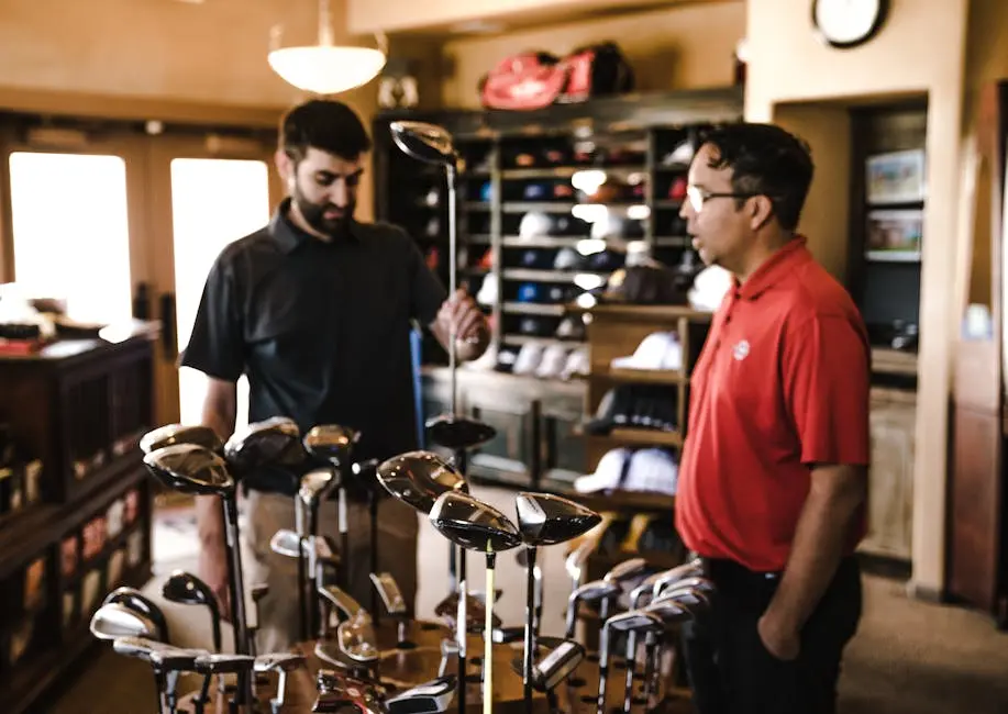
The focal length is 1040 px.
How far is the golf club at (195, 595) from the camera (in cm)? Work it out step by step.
Edge pixels: (169, 576), (206, 698)
True size: about 23.2 cm
Apparent size = sqrt((206 - 169)^2 + (698 - 576)^2) = 127 px
Depth = focal length * true size / apparent size = 1040 * 23.2 / 127 = 190.0 cm
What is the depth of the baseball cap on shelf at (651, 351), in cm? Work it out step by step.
Edge pixels: (612, 361), (681, 361)
True size: about 25.1 cm
Apparent size = 681 - 612 = 69 px
Depth = focal length * true size / apparent size = 1040 * 25.1 / 69 = 378.3 cm
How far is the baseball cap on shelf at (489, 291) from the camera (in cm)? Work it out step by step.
Edge pixels: (492, 272), (485, 305)
True size: about 23.7 cm
Apparent size = sqrt((492 - 485)^2 + (305 - 272)^2) = 34 px
Depth = focal length * true size / apparent size = 1040 * 23.7 / 34 = 724.9 cm
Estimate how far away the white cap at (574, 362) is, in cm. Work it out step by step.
Edge pixels: (580, 346), (580, 376)
True size: about 19.1 cm
Apparent size = 376 - 346 = 30 px
Depth = focal length * true size / apparent size = 1040 * 19.1 / 30 = 662.1 cm
